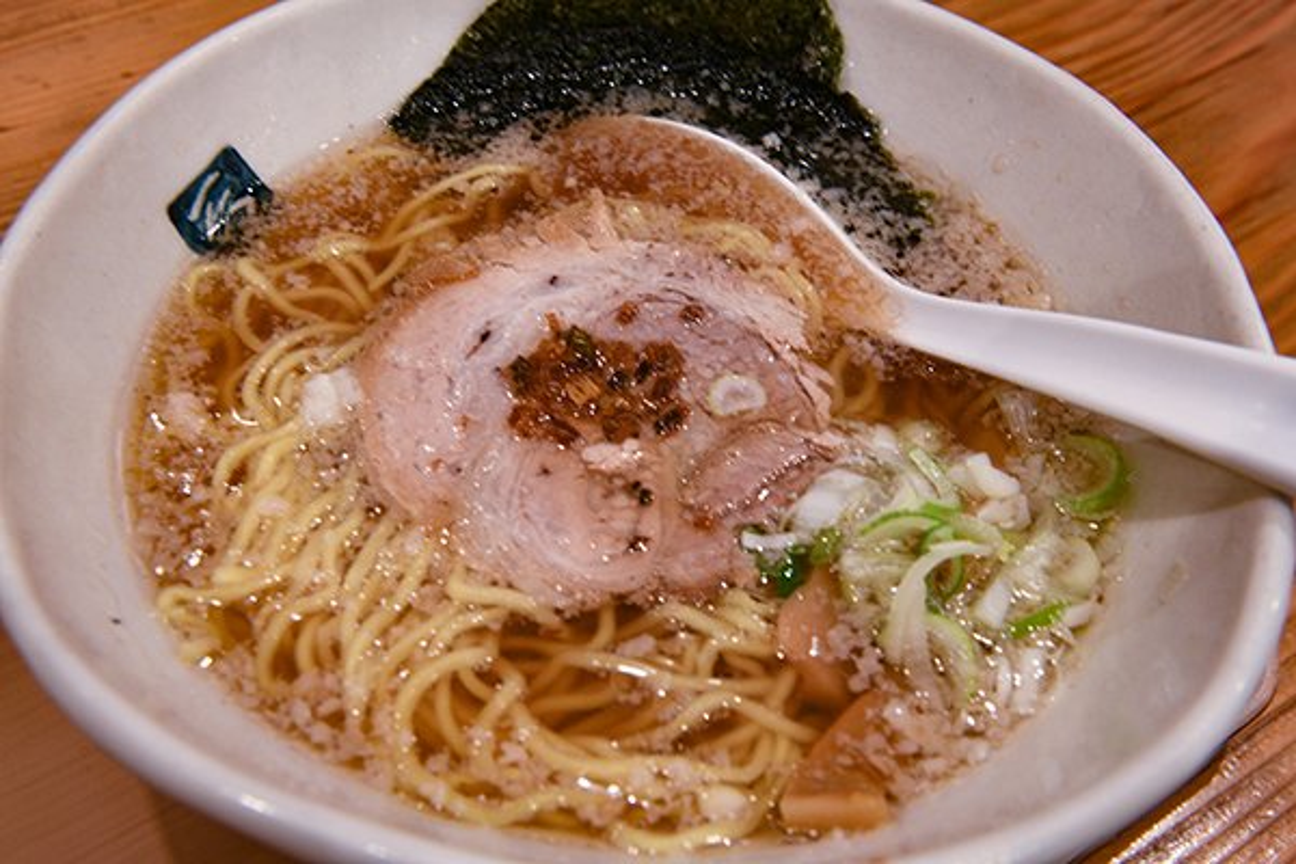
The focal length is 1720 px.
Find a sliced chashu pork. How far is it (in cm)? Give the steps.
Location: (595, 471)
Endpoints: (366, 398), (824, 428)
Span in the image = √((824 - 366)² + (428 - 398)²) = 459 px
Physical span ≈ 8.6 cm
Depth = focal length · physical span / span in the image = 1720 · 8.6 / 459 = 32.2 cm
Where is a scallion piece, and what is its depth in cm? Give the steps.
Location: (1100, 474)
Endpoints: (1091, 433), (1098, 517)
Span in the image = √((1098 - 1091)² + (517 - 433)²) = 84 px
Physical span ≈ 1.6 cm
Depth = focal length · physical span / span in the image = 1720 · 1.6 / 84 = 32.8 cm
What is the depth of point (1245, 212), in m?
0.390
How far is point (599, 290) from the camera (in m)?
0.338
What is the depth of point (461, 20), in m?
0.374
